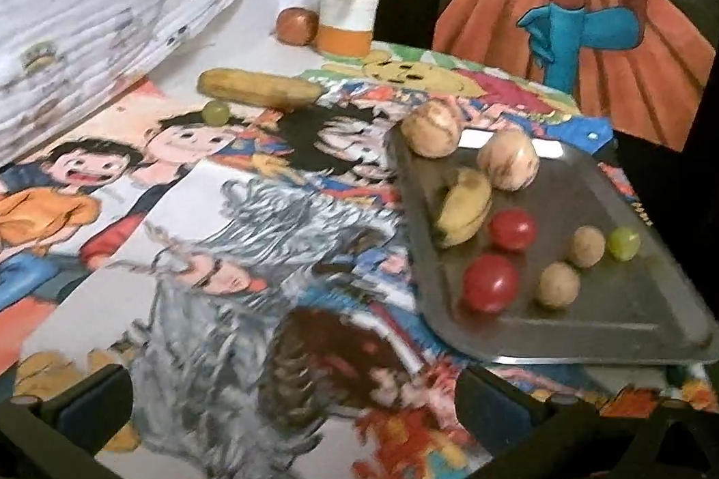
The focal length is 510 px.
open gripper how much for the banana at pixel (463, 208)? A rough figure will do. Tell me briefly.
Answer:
Approximately 0.03 meters.
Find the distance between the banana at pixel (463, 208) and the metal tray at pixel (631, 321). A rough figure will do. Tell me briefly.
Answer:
It's about 0.13 meters.
